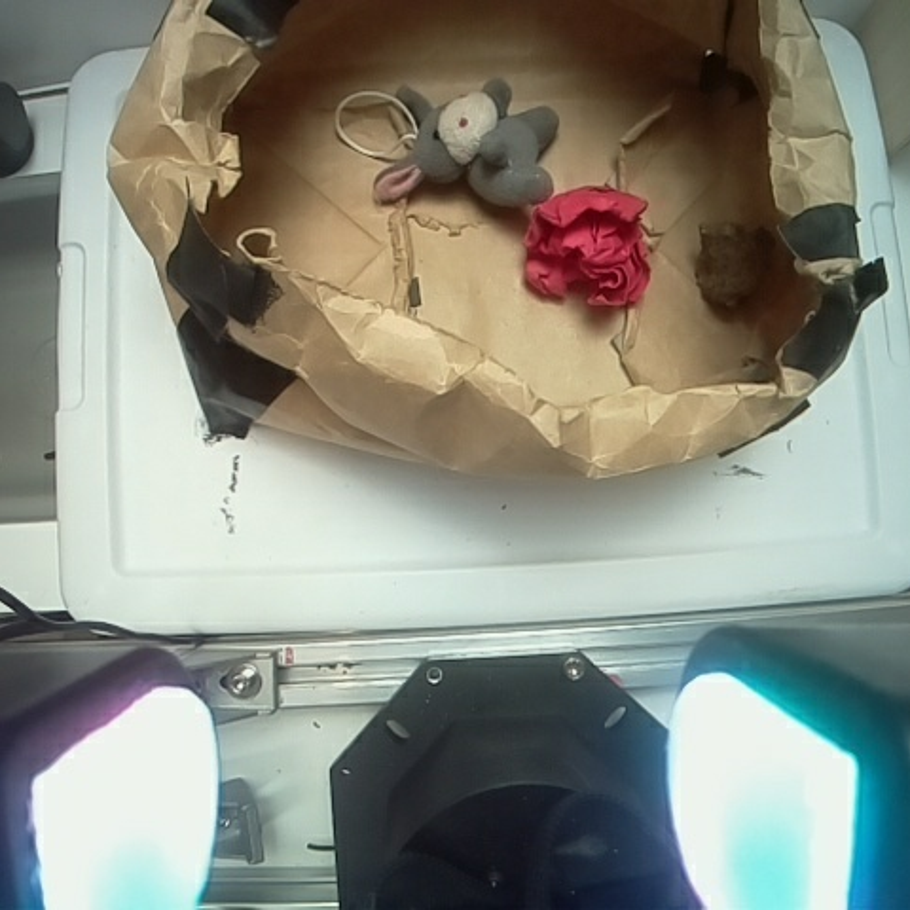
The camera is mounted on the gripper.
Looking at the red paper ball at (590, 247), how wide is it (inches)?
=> Approx. 2.1 inches.
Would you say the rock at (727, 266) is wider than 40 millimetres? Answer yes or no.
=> No.
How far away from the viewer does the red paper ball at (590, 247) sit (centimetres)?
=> Approx. 26.2 centimetres.
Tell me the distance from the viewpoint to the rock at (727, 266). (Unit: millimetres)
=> Approx. 272 millimetres.
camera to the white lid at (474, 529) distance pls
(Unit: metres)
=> Approx. 0.292 metres.
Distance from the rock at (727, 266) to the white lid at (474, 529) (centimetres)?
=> Approx. 16.3 centimetres.
